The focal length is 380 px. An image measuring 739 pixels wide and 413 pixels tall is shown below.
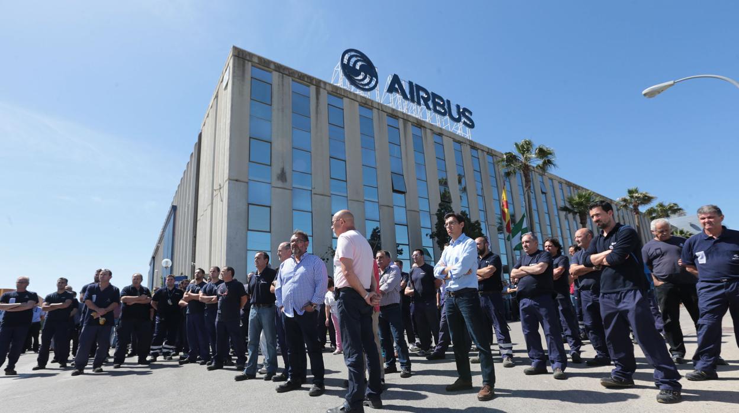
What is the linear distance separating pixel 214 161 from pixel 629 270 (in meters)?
21.2

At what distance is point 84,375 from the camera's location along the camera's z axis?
7168 mm

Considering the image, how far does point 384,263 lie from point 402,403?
305 cm

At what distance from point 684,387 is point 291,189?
58.6 ft

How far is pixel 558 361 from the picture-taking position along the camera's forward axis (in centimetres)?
466

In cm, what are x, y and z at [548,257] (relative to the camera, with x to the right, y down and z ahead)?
(246, 71, 523)

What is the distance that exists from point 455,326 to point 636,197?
4688 cm

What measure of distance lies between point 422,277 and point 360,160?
1656cm

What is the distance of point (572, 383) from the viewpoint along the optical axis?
429cm

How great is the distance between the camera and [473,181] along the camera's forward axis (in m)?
30.8

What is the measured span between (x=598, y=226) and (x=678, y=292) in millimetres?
2335

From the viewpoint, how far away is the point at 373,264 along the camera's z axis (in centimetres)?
423

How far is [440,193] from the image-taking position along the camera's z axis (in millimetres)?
27484

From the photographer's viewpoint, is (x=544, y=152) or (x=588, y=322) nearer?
(x=588, y=322)

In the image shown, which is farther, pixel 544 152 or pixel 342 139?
pixel 544 152

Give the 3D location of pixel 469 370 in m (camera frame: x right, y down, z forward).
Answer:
(1.11, 1.83, 4.24)

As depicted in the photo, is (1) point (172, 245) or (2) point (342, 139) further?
(1) point (172, 245)

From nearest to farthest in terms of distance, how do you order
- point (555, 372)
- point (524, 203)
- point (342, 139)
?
point (555, 372), point (342, 139), point (524, 203)

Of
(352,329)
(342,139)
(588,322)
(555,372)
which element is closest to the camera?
(352,329)

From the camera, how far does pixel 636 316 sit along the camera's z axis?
3699 mm

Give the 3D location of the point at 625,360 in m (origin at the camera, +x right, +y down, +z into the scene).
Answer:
(2.63, 1.59, 3.91)

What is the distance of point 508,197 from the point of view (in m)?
34.5

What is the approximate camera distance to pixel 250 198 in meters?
18.6
